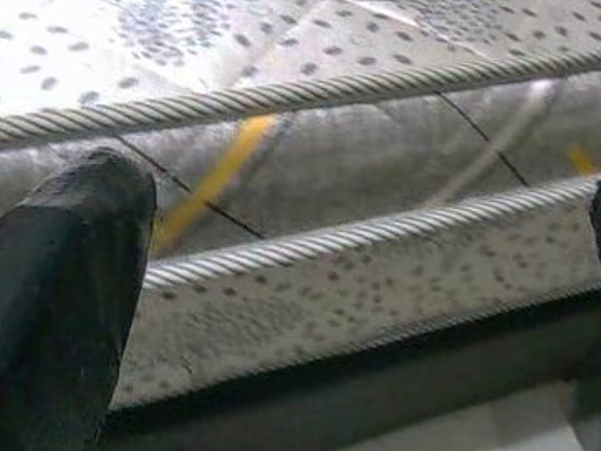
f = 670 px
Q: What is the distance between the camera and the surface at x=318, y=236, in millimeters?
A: Approximately 324 mm.
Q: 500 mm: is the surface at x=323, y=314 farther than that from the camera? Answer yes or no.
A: no
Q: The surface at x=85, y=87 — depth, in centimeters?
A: I'd say 28.2 cm.
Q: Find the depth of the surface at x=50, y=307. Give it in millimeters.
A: Its depth is about 65 mm.
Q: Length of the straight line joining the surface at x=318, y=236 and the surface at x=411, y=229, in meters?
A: It's about 0.050 m.
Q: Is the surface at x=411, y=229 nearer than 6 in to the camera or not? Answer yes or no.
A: no
